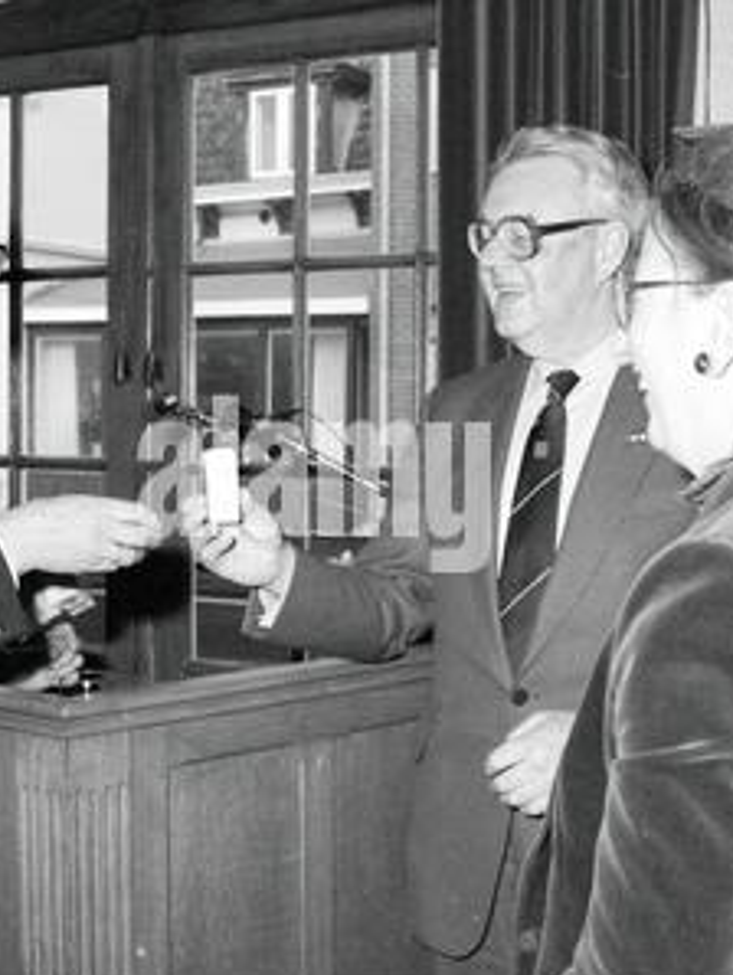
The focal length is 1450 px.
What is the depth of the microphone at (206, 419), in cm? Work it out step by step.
Edge pixels: (151, 400), (386, 481)
Actual size parallel to the image plane ≈ 40.2 cm
Size in pixels = √((386 − 151)² + (481 − 400)²) = 249 px
Depth = focal length × actual size ÷ size in pixels = 1450 × 40.2 ÷ 249 = 234.1 cm
